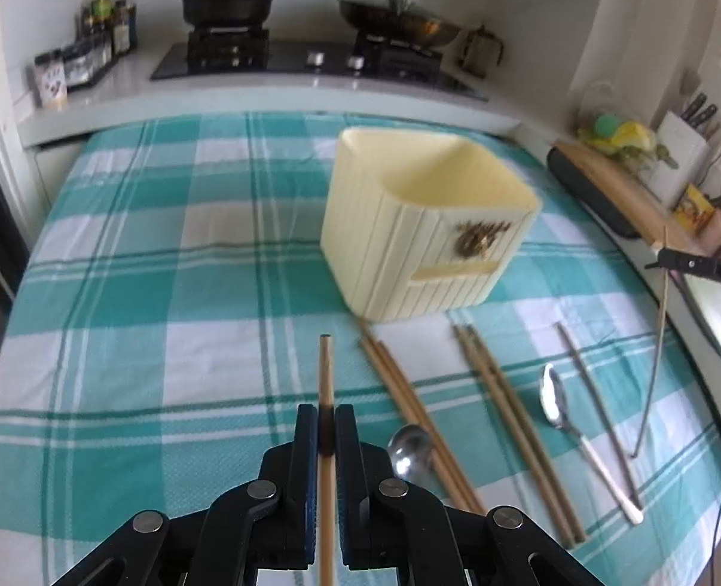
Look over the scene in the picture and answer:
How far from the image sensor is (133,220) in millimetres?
349

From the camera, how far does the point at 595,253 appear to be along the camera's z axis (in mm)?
519

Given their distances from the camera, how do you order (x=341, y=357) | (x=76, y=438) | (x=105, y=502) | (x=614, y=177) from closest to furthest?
(x=105, y=502), (x=76, y=438), (x=341, y=357), (x=614, y=177)

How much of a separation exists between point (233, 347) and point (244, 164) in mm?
288

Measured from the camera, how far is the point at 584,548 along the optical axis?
21.2cm

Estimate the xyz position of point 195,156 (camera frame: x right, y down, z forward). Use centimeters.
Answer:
(-22.5, -19.6, 45.6)

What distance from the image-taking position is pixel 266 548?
2.38 inches

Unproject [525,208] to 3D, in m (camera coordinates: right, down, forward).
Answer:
(0.136, -0.070, 0.277)

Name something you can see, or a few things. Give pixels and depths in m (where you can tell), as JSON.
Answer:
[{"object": "bin", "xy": [421, 224], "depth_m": 0.246}, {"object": "desk", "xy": [217, 296], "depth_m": 0.305}, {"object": "chopstick", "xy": [325, 371]}]

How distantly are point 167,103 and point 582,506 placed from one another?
0.76m

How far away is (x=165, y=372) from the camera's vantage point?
9.73 inches

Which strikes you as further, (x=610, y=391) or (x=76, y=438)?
(x=610, y=391)

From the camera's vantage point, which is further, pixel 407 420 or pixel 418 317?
pixel 418 317

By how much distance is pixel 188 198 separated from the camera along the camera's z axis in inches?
15.37

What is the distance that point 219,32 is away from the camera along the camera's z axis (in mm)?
635

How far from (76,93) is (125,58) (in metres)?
0.29

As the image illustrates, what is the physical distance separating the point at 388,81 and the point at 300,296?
59.2 cm

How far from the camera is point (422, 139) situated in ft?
1.10
